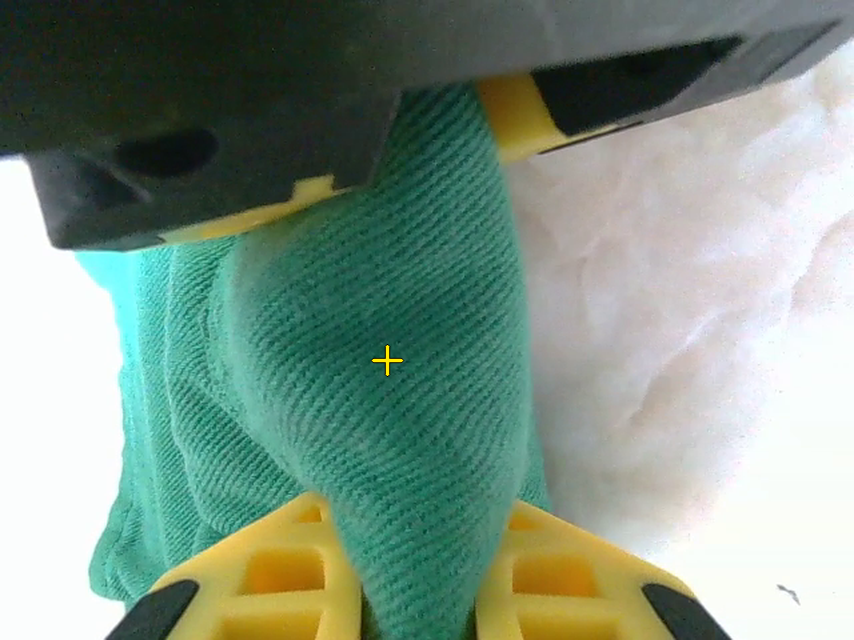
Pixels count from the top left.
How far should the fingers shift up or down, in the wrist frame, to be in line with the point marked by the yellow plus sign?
Up 4.2 cm.

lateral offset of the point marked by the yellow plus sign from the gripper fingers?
Left 0.4 cm.

